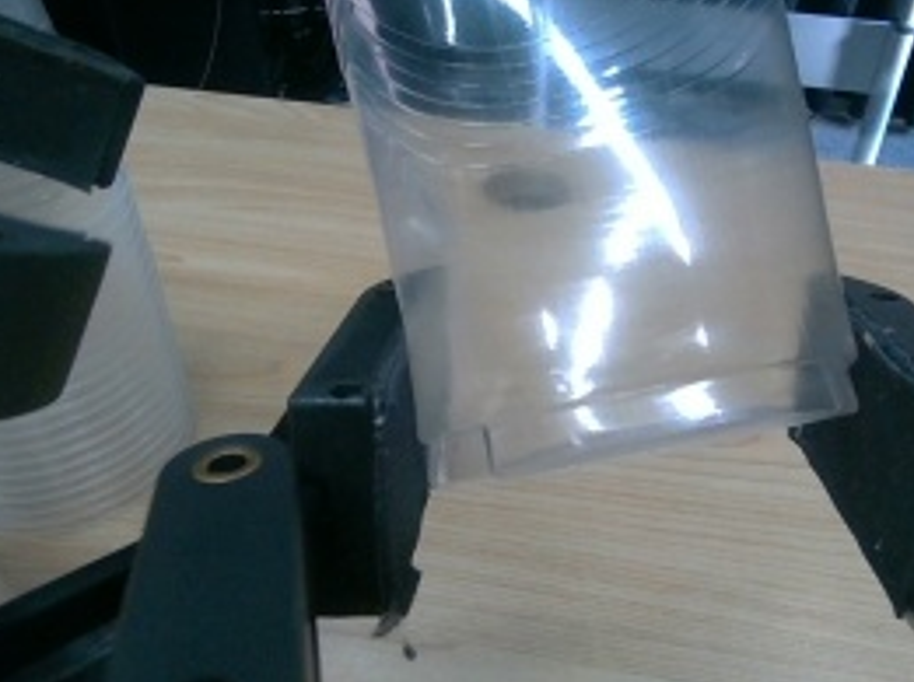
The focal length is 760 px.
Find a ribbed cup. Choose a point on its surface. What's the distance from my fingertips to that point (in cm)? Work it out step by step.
Where the fingertips would meet: pixel (609, 340), depth ~ 11.2 cm
Ribbed cup: pixel (597, 194), depth ~ 7.7 cm
Ahead = object depth - fingertip depth = 7.7 - 11.2 = -3.5 cm
Right of the fingertips ~ -0.4 cm
Down from the fingertips ~ -1.7 cm
Distance = sqrt(ahead**2 + right**2 + down**2) = sqrt((-3.5)**2 + (-0.4)**2 + (-1.7)**2) = 3.9 cm
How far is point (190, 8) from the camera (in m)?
1.386
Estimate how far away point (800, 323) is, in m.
0.080
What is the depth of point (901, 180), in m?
0.446
